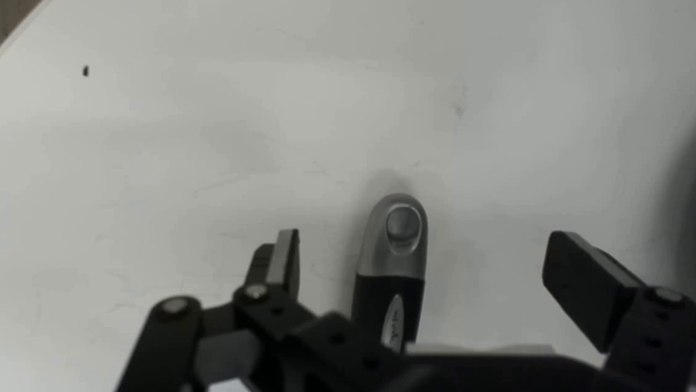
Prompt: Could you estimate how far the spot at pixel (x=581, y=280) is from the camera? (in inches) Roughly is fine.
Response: 6 inches from the camera.

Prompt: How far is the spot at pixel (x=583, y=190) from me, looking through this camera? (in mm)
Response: Depth: 200 millimeters.

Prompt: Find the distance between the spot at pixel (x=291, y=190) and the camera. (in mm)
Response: Its depth is about 186 millimeters.

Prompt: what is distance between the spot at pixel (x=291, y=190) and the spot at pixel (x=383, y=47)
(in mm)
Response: 68 millimeters or so.

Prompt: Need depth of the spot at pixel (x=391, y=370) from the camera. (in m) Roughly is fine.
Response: It's about 0.08 meters away.

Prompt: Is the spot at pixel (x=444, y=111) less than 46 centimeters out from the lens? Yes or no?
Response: Yes

